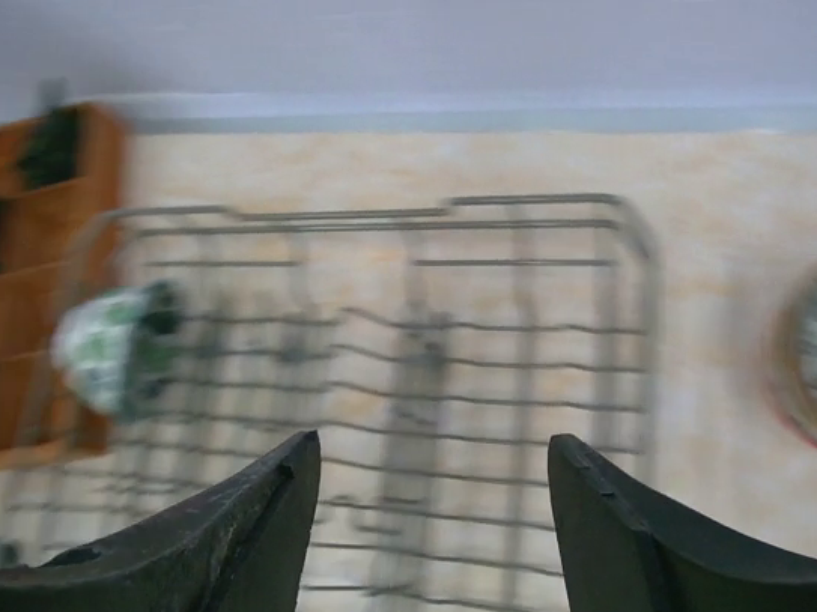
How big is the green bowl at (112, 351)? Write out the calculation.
True size ≈ 9.8 cm
Edge pixels: (87, 406), (148, 285)
Size in pixels = √((148 − 87)² + (406 − 285)²) = 136 px
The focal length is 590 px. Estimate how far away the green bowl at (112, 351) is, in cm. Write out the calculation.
Distance from the camera = focal length × true size / size in pixels = 590 × 9.8 / 136 = 42.5 cm
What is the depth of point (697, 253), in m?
0.44
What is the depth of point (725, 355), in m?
0.41
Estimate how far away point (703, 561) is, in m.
0.07
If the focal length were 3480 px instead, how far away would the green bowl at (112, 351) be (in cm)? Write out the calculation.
Distance from the camera = focal length × true size / size in pixels = 3480 × 9.8 / 136 = 250.8 cm
